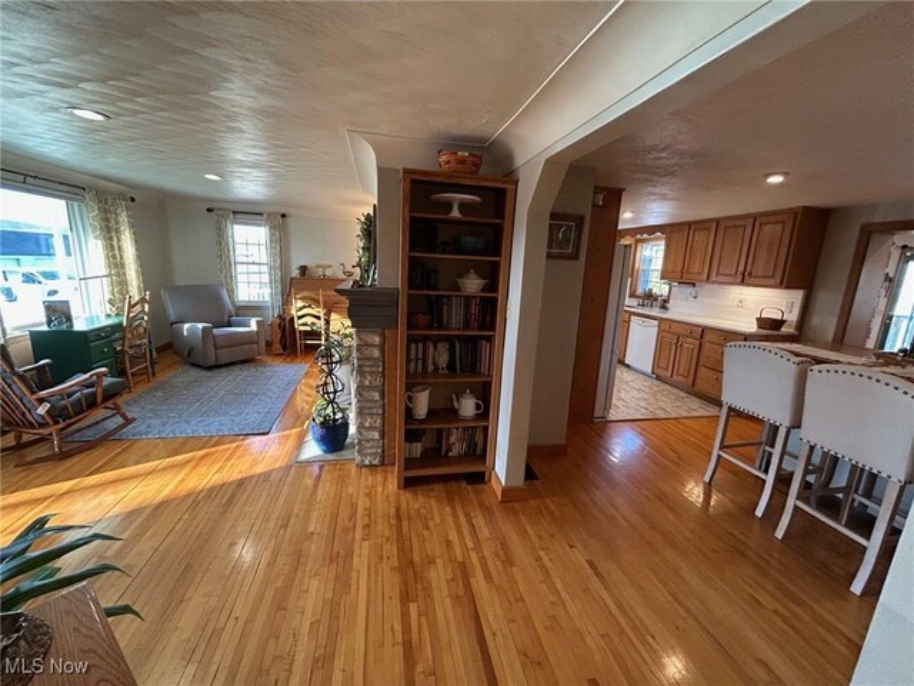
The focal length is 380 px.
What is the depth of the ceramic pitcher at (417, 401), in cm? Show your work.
Endpoints: (418, 386), (418, 420)
Actual span ≈ 23.1 cm
Apparent span = 420 − 386 = 34 px
Depth = focal length × actual span / apparent span = 380 × 23.1 / 34 = 258.2 cm
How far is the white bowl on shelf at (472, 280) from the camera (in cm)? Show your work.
Endpoints: (456, 281), (487, 281)
Actual span ≈ 20.4 cm
Apparent span = 487 − 456 = 31 px
Depth = focal length × actual span / apparent span = 380 × 20.4 / 31 = 250.1 cm
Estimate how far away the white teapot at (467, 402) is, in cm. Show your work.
Endpoints: (462, 392), (475, 418)
Actual span ≈ 19.9 cm
Apparent span = √((475 − 462)² + (418 − 392)²) = 29 px
Depth = focal length × actual span / apparent span = 380 × 19.9 / 29 = 260.8 cm
